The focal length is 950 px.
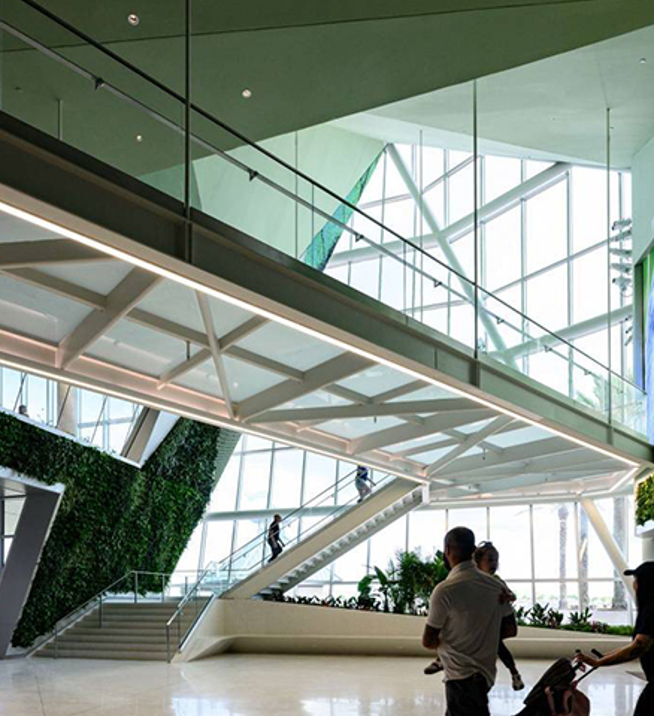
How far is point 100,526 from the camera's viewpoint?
23.2m

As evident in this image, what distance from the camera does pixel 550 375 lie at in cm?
1637

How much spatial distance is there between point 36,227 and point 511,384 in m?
7.91

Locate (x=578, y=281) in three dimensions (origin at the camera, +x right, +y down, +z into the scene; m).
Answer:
(7.46, -2.25, 28.57)

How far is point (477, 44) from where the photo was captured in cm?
1078

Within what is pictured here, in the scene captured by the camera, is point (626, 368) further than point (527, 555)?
No

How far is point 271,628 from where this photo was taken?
23.4 m

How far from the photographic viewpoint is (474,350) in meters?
13.6

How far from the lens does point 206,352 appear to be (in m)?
13.0

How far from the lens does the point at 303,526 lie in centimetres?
2651

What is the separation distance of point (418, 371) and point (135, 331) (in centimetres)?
372

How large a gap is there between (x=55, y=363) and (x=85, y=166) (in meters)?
5.57

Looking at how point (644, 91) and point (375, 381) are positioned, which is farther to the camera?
point (644, 91)

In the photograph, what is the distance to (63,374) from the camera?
12.2m

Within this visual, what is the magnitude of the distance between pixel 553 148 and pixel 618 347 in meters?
6.60

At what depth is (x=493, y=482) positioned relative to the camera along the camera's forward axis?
84.8ft

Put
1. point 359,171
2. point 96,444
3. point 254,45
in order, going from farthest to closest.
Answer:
point 359,171 > point 96,444 > point 254,45

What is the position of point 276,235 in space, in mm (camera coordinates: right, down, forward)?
(-552, -1347, 10514)

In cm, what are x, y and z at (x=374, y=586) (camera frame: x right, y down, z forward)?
(165, 803, 3332)

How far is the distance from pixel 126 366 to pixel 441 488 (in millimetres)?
13604

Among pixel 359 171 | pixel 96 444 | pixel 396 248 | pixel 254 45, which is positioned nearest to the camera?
pixel 254 45

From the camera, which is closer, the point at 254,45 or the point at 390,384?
the point at 254,45

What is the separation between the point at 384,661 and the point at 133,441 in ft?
31.6
